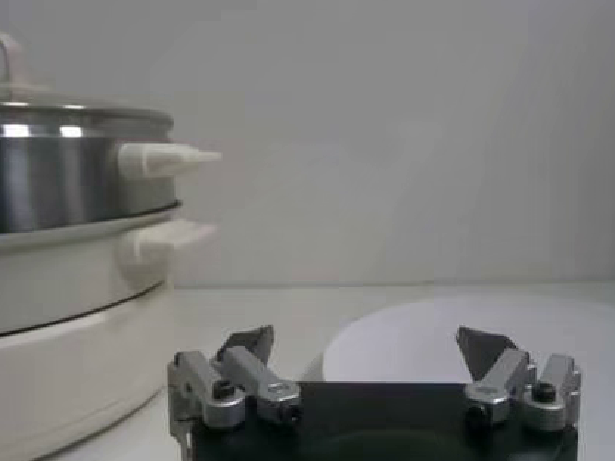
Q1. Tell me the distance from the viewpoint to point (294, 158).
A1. approximately 628 millimetres

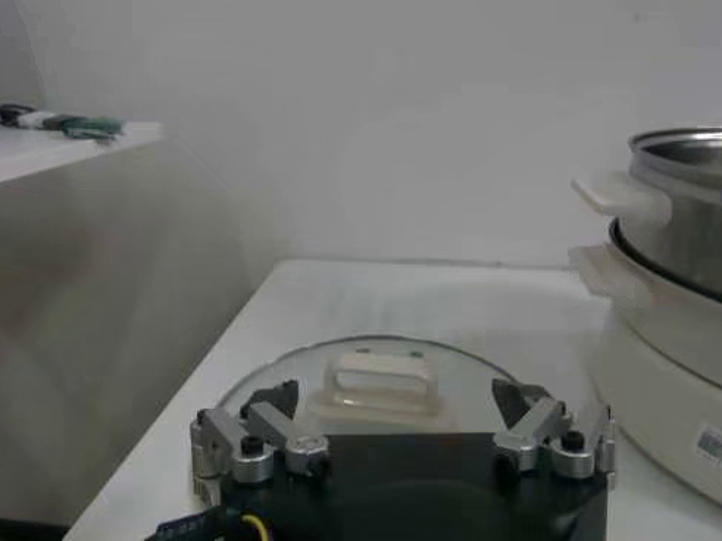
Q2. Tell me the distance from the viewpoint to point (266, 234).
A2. approximately 739 millimetres

